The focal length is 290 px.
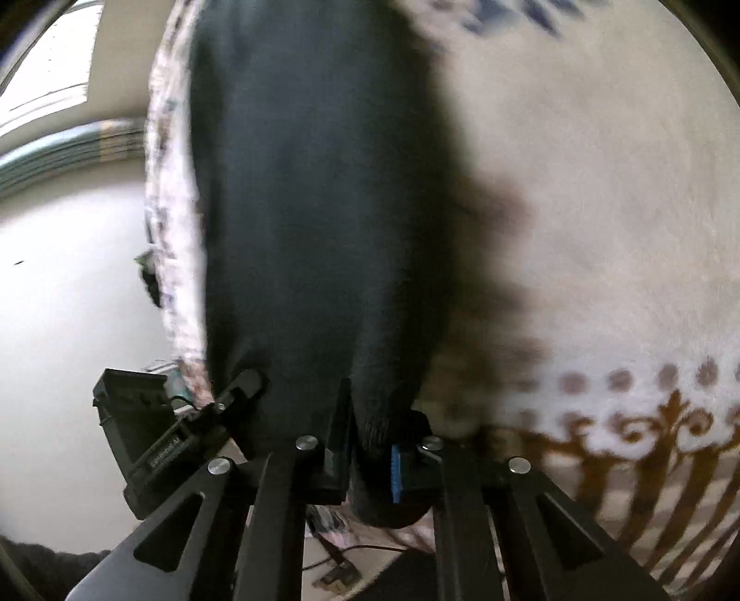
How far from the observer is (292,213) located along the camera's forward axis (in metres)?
0.117

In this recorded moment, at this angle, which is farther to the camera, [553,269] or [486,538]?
[553,269]

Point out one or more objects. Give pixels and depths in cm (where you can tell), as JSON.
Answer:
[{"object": "blanket", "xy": [601, 208], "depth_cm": 5.3}, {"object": "white wall", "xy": [70, 301]}]

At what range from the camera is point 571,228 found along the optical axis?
0.201ft

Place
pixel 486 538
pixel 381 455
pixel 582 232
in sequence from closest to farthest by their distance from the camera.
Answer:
1. pixel 486 538
2. pixel 582 232
3. pixel 381 455

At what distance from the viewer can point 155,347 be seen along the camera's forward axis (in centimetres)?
155.2

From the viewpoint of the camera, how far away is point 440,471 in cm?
6.3

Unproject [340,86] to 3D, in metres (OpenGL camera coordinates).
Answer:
(-0.009, 0.078, -0.075)

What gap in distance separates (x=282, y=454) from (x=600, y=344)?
97mm

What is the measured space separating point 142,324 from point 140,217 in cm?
74.9

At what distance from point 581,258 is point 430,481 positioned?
0.238 feet

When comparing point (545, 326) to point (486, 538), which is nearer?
point (486, 538)

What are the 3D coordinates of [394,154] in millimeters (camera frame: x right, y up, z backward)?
(8, 46, -74)

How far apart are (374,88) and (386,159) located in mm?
27

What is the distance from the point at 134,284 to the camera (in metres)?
1.460

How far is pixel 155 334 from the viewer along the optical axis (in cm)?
156.8

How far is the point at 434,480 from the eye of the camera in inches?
2.41

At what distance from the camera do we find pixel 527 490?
5.0 centimetres
